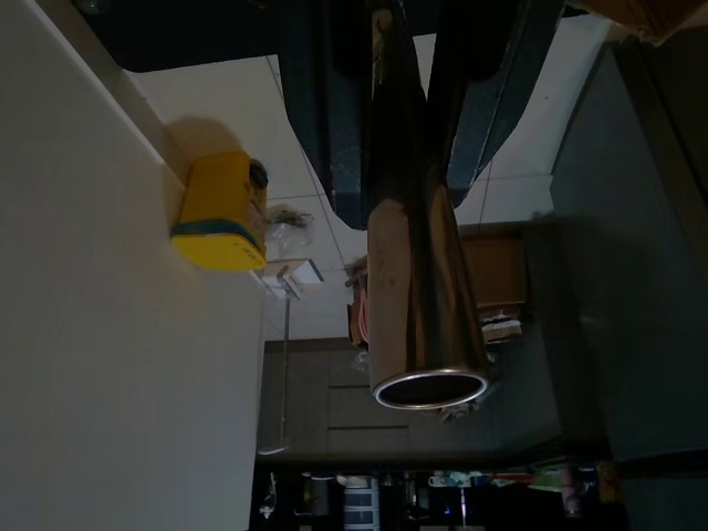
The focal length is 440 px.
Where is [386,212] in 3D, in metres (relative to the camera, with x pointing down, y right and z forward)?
(-0.010, 0.006, 0.072)

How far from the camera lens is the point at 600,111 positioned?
0.845m

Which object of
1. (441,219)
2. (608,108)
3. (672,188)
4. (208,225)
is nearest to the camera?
(441,219)

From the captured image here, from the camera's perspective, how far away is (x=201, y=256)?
3.438ft

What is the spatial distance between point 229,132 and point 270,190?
0.225 m

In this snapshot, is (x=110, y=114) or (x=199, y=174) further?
(x=199, y=174)

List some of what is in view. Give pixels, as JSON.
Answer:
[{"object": "broom handle", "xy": [422, 288]}]

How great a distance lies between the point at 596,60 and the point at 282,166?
0.728 meters

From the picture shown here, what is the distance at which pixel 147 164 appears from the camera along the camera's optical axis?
37.08 inches

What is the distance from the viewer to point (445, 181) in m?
0.077

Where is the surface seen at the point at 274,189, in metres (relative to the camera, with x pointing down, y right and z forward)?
(-0.230, -0.210, 1.205)

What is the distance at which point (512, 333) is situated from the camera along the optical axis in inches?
52.37

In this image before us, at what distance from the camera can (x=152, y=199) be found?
3.114ft

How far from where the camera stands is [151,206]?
94.3 centimetres

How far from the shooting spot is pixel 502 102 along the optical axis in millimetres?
70

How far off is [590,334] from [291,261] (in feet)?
3.137

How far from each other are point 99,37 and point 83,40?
0.035 metres

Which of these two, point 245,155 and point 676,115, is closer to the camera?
point 676,115
